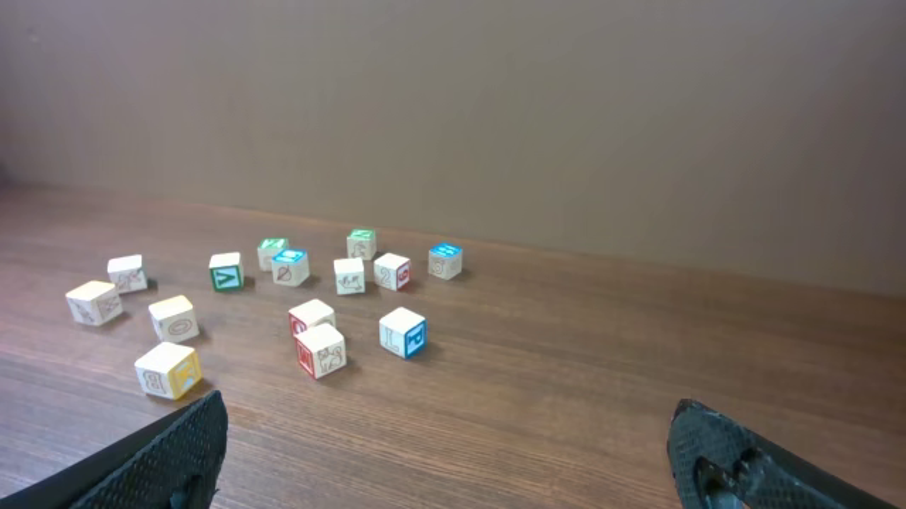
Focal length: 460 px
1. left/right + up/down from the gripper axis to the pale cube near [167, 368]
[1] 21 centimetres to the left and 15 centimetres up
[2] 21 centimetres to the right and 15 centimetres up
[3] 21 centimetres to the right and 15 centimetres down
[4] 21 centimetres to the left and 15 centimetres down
4
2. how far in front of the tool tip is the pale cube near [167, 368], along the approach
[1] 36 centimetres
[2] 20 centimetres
2
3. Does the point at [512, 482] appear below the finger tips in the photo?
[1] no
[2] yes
2
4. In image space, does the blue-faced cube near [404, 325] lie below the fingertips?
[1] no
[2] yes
1
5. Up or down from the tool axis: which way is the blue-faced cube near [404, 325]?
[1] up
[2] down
2
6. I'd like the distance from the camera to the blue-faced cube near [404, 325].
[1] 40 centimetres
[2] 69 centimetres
1
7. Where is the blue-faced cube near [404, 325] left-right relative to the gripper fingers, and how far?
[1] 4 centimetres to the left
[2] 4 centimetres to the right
1
